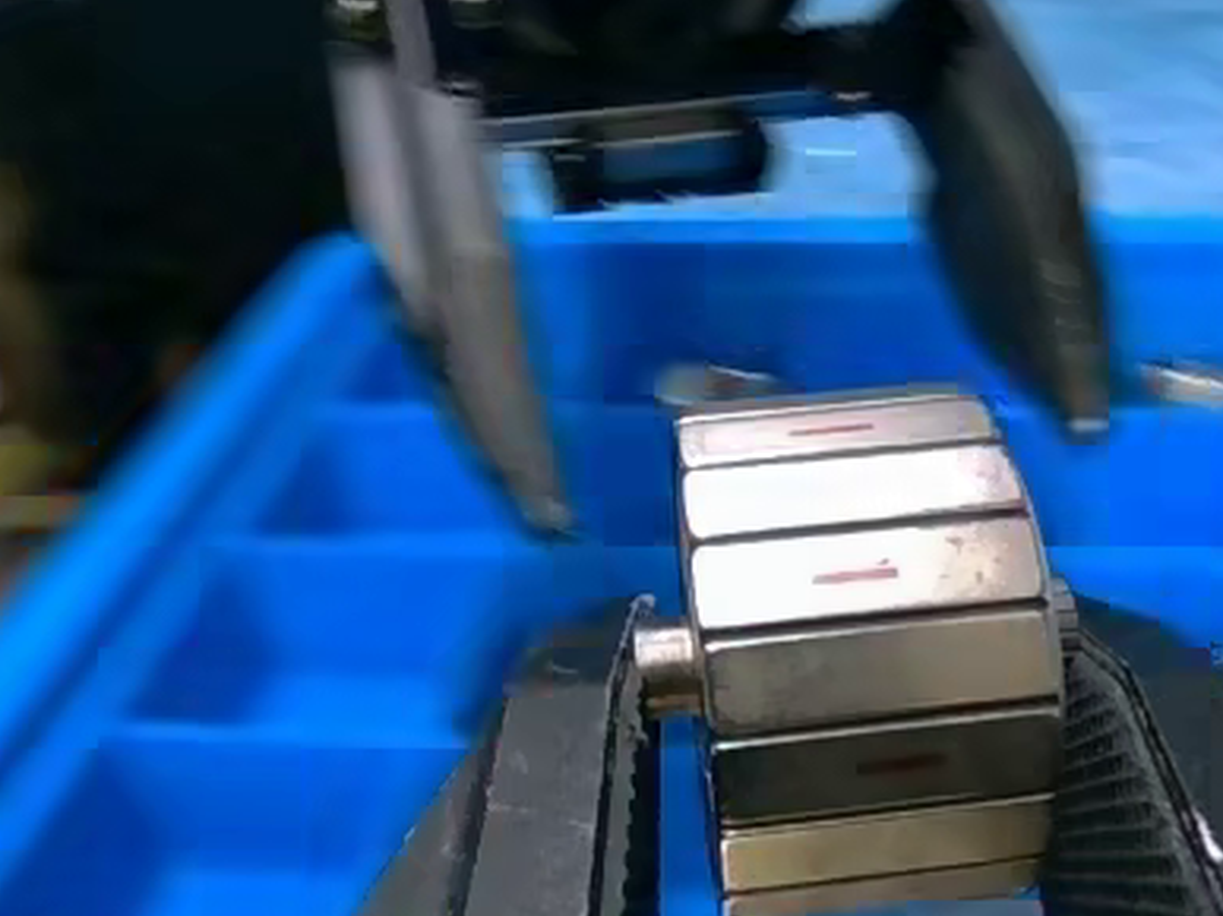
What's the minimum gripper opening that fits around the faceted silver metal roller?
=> 3.0 cm.
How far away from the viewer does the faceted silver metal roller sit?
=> 8.3 cm.
